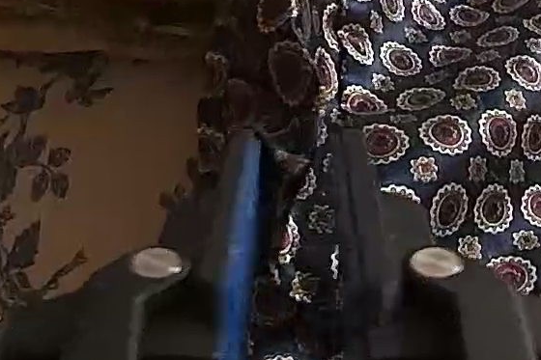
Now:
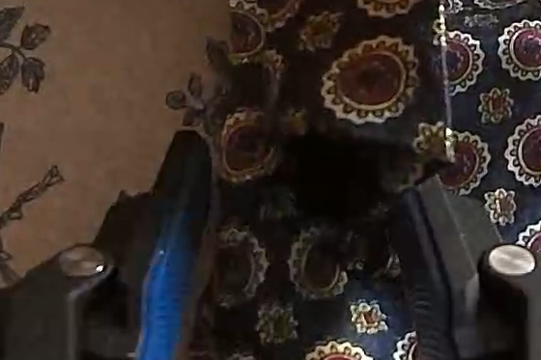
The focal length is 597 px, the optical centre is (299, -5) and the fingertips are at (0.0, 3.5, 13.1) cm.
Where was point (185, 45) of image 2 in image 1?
[171, 160]
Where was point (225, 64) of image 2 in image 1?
[196, 173]
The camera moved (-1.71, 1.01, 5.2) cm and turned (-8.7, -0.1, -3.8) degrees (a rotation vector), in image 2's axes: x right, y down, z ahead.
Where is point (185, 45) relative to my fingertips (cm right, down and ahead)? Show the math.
In image 1: (171, 160)
Lens distortion: too large to triangulate
Estimated depth ≈ 14.0 cm
Right of the camera = (x - centre x) · depth / focal length = (185 - 299) · 14.0 / 597 = -2.7 cm
Down from the camera = (y - centre y) · depth / focal length = (45 - (-5)) · 14.0 / 597 = 1.2 cm
Offset = (right, down, depth) - fingertips = (-2.7, 1.2, 14.0) - (0.0, 3.5, 13.1) = (-2.7, -2.3, 0.9) cm
Is that point where the fingertips would close? no
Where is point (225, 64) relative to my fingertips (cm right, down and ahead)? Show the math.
In image 1: (196, 173)
Lens distortion: too large to triangulate
Estimated depth ≈ 13.7 cm
Right of the camera = (x - centre x) · depth / focal length = (225 - 299) · 13.7 / 597 = -1.7 cm
Down from the camera = (y - centre y) · depth / focal length = (64 - (-5)) · 13.7 / 597 = 1.6 cm
Offset = (right, down, depth) - fingertips = (-1.7, 1.6, 13.7) - (0.0, 3.5, 13.1) = (-1.7, -1.9, 0.6) cm
Is that point where the fingertips would close? maybe
